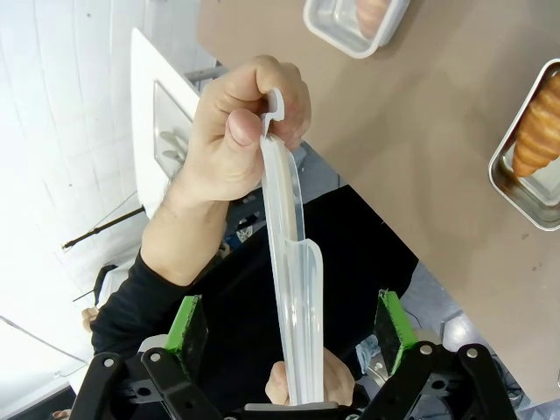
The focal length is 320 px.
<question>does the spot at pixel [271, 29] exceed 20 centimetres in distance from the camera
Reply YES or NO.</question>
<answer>YES</answer>
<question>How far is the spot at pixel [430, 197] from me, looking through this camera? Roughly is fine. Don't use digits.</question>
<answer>forty-six centimetres</answer>
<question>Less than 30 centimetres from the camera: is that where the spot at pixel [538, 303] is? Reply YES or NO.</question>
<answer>NO</answer>
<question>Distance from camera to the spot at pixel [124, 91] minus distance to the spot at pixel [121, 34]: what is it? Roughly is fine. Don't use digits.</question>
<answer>twenty-seven centimetres</answer>
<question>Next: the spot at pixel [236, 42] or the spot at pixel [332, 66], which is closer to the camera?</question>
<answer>the spot at pixel [332, 66]</answer>
